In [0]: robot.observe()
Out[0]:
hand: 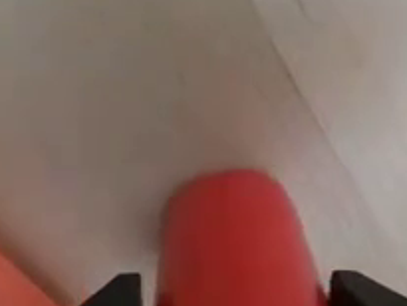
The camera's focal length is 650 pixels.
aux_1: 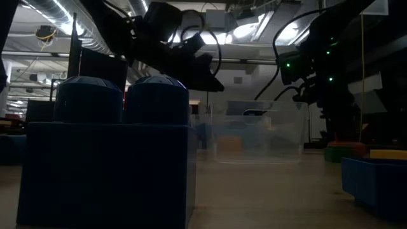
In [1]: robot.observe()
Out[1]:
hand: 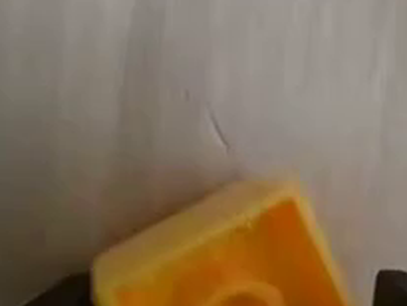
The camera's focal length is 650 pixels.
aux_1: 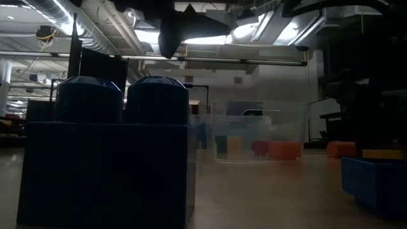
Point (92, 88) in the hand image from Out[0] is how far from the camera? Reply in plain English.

I'd estimate 4.8 in.

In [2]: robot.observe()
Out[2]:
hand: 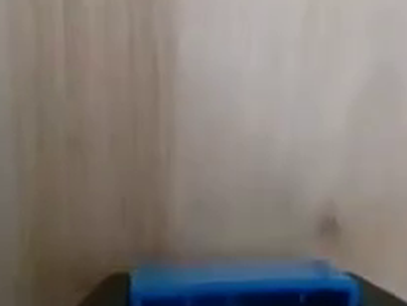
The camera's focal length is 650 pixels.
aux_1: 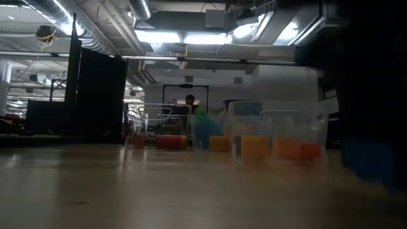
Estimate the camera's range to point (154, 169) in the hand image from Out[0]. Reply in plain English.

Looks like 5.1 in.

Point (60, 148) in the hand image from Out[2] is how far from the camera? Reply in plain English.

Around 4.4 in.

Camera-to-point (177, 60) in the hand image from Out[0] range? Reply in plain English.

The camera is 4.8 in from point (177, 60) in the hand image from Out[0].

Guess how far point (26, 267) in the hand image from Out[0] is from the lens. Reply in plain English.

Somewhere near 5.3 in.

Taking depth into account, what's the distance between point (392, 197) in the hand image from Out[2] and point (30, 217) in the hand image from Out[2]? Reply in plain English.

Best guess: 2.6 in.

